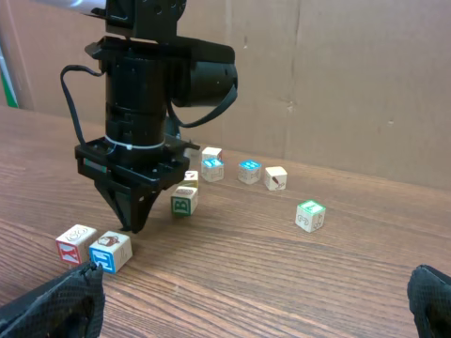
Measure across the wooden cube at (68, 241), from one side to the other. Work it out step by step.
True size: about 3.4 cm
Edge pixels: (58, 237), (88, 249)
Size in the image = sqrt((88 - 58)^2 + (249 - 237)^2) = 32 px
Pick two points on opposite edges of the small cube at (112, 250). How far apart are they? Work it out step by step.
True size: about 3.9 cm
Edge pixels: (100, 238), (125, 262)
Size in the image = sqrt((125 - 100)^2 + (262 - 238)^2) = 35 px
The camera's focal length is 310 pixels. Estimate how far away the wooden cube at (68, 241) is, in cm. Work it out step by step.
Distance = focal length * true size / size in the image = 310 * 3.4 / 32 = 32.9 cm
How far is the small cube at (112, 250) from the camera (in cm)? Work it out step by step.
Distance = focal length * true size / size in the image = 310 * 3.9 / 35 = 34.5 cm
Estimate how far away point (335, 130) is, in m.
0.600
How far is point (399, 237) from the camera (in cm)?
43.1
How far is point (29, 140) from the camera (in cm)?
65.7
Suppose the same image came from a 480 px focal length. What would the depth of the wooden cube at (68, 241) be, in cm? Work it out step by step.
Distance = focal length * true size / size in the image = 480 * 3.4 / 32 = 51.0 cm
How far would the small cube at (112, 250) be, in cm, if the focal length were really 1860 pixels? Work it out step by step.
Distance = focal length * true size / size in the image = 1860 * 3.9 / 35 = 207.3 cm
